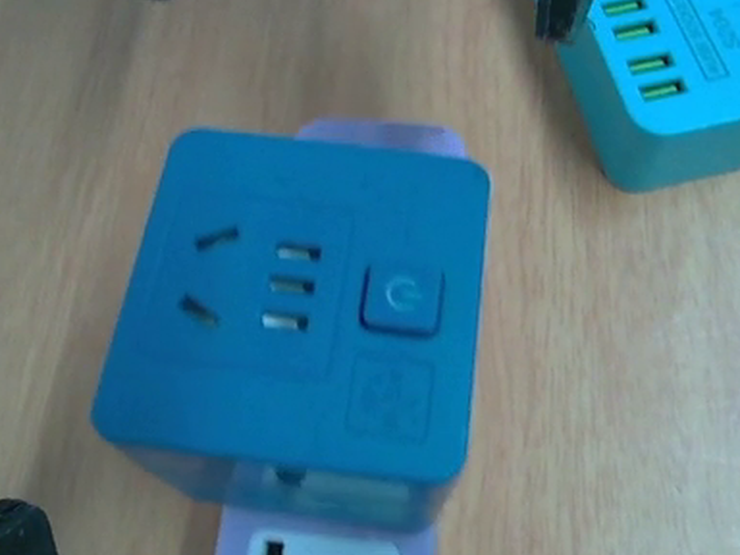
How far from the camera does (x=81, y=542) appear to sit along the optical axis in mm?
202

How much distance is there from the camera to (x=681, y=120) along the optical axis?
20.4 cm

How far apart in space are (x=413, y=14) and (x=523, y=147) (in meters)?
0.066

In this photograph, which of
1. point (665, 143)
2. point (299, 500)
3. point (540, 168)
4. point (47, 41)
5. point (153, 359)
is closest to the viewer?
point (153, 359)

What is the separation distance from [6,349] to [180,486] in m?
0.106

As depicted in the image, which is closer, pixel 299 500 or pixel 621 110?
pixel 299 500

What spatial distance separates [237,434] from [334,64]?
172mm

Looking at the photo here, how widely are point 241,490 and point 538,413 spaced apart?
9.3 centimetres

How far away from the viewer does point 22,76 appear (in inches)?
10.52

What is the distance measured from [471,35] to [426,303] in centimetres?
16.3

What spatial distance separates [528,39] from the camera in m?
0.256

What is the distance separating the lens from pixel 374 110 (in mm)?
249

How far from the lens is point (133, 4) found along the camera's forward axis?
0.907ft

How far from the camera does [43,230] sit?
0.792 ft

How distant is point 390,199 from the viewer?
0.133 meters

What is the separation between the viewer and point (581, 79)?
0.235m

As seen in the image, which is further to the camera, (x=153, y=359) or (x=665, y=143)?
(x=665, y=143)

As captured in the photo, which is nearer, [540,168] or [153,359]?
[153,359]

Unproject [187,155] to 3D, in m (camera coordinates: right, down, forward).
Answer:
(-0.033, -0.022, 0.137)

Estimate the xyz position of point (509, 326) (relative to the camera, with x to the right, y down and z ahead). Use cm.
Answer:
(4.0, 1.4, 21.6)

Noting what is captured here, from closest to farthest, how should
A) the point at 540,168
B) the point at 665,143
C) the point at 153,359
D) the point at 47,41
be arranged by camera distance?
1. the point at 153,359
2. the point at 665,143
3. the point at 540,168
4. the point at 47,41

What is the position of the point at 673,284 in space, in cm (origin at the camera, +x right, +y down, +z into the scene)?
(8.9, 0.2, 21.7)

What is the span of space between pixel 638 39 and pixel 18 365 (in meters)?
0.204
